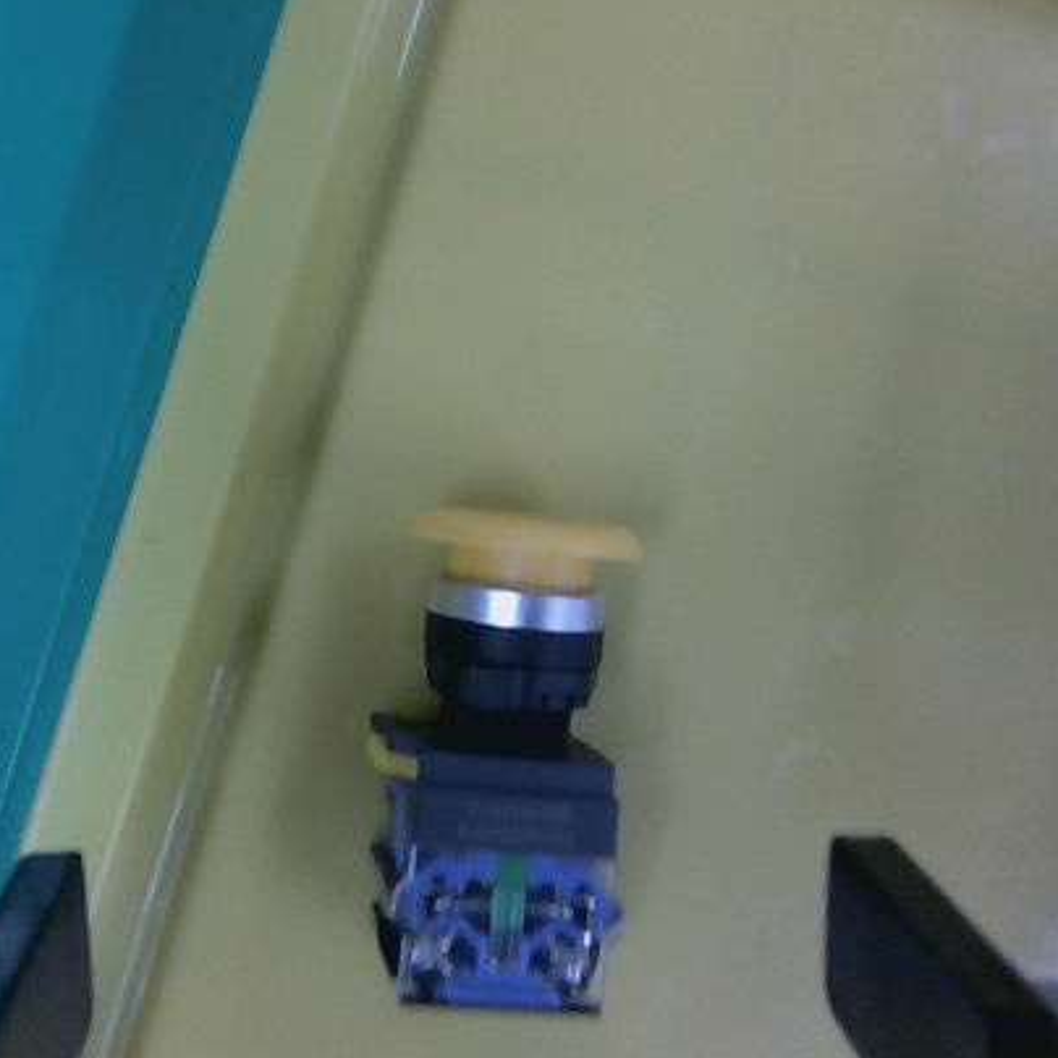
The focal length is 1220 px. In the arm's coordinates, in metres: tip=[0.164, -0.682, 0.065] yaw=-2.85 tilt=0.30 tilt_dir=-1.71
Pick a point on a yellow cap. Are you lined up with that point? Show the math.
Yellow cap: pixel (496, 548)
Going straight down, the gripper lands at: (412, 833)
Error right in the image ≈ 0.014 m
Error up in the image ≈ 0.043 m
Image right, in the arm's axes = (cos(yaw), sin(yaw)) = (cos(-2.85), sin(-2.85)) = (-0.958, -0.287)
Image up, in the arm's axes = (-sin(yaw), cos(yaw)) = (0.287, -0.958)
Move = error right × image right + error up × image up = 0.014 × (-0.958, -0.287) + 0.043 × (0.287, -0.958) = (-0.001, -0.045) m
Goal = tip + move = (0.164, -0.682) + (-0.001, -0.045) = (0.163, -0.727) m
Distance to move = √((-0.001)² + (-0.045)²) = 0.045 m
Lined up (within 0.02 m)? 0.045 ≥ 0.02, so no
